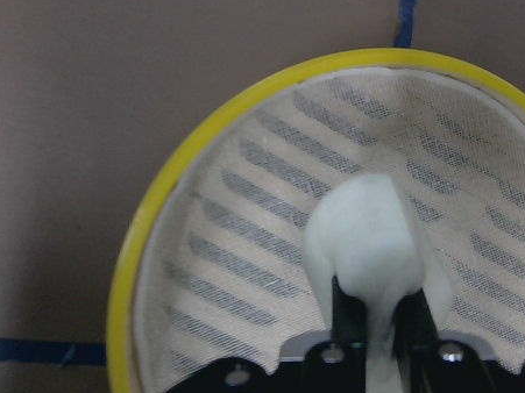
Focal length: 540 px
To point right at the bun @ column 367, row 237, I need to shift 0.1cm to the left and 1.2cm up.
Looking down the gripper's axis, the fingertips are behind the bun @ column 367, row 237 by 3.2cm.
